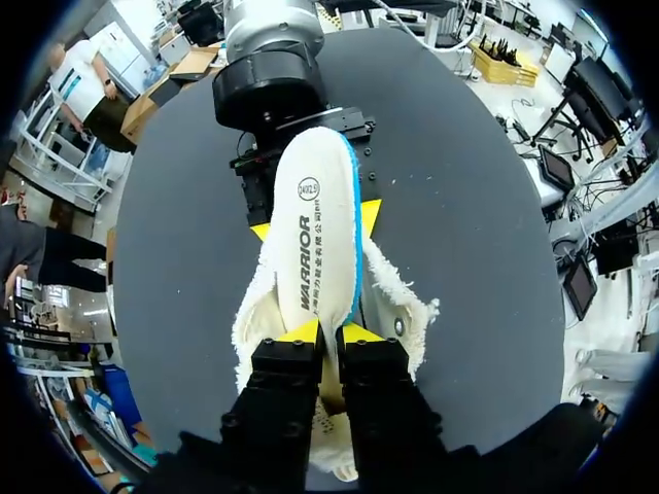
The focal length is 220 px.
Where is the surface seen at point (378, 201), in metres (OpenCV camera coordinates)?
(0.037, -0.032, 0.169)

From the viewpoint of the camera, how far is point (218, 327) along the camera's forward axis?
0.197 metres

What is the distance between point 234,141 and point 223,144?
0.018 m

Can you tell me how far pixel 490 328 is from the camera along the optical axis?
158 mm

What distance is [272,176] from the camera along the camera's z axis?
18.8cm

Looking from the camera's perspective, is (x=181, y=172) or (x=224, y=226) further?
(x=181, y=172)

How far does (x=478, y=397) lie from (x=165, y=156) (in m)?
0.567

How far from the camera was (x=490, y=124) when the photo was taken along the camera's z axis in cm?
20.9

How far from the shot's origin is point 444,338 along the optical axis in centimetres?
16.5

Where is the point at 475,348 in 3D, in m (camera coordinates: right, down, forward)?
(0.137, 0.103, 0.156)

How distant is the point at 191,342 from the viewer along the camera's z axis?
7.77 inches

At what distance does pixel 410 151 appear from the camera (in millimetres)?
213

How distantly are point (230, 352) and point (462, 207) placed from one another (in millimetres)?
283

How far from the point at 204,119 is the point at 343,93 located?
0.240m

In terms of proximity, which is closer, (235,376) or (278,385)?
(278,385)

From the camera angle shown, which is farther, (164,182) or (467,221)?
(164,182)

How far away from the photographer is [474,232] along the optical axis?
0.183 m
